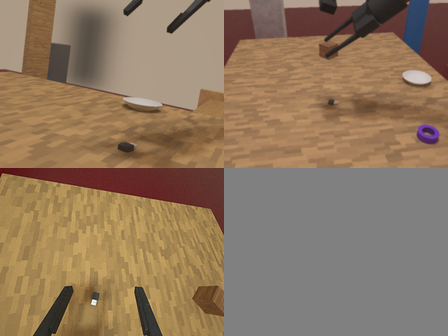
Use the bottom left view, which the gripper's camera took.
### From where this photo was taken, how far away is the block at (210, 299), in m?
0.293 meters

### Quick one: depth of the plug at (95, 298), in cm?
26.6 centimeters

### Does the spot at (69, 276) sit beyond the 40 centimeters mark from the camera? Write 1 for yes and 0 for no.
0

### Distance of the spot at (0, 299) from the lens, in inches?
9.0 inches

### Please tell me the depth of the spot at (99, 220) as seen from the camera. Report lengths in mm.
366 millimeters

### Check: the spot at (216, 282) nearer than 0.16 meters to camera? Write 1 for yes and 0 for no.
0

